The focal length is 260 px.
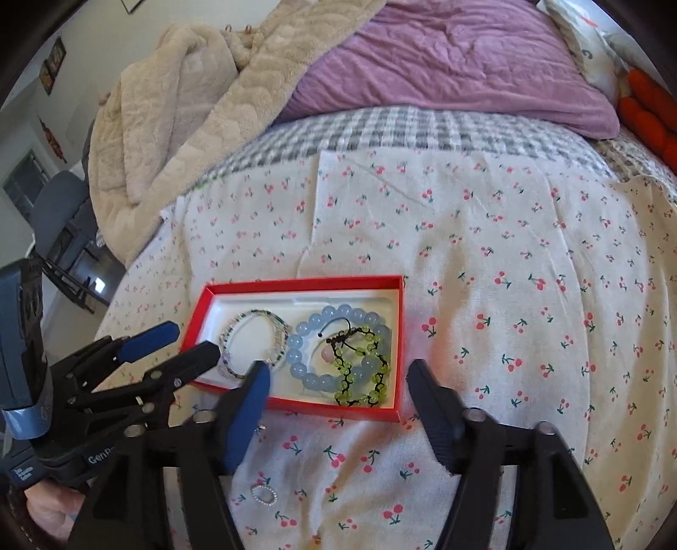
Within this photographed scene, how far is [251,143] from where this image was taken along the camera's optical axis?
1.460 feet

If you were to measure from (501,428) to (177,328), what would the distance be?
224 mm

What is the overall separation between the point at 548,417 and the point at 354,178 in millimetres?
309

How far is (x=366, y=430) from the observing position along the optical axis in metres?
0.174

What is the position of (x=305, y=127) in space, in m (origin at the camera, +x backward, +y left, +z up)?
(-0.391, 0.060, 0.302)

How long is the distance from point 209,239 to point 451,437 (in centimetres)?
36.8

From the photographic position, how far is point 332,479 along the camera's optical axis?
157 mm

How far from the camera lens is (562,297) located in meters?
0.166

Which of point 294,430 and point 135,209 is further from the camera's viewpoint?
point 135,209

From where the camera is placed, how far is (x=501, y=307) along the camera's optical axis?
0.599 ft

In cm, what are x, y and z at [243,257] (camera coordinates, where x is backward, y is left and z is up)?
(-29.8, 11.6, 4.9)

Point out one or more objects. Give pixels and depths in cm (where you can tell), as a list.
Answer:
- pale blue bead bracelet (305, 334)
- red box (296, 286): 20.1 cm
- small pearl ring (263, 494)
- chair (64, 212)

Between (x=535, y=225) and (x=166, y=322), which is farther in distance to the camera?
(x=535, y=225)

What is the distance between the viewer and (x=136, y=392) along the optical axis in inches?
3.72

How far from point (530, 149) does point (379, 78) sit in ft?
1.037

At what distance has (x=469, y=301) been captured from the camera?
0.636 feet

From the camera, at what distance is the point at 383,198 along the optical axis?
0.276m

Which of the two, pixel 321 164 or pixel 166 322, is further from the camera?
pixel 321 164
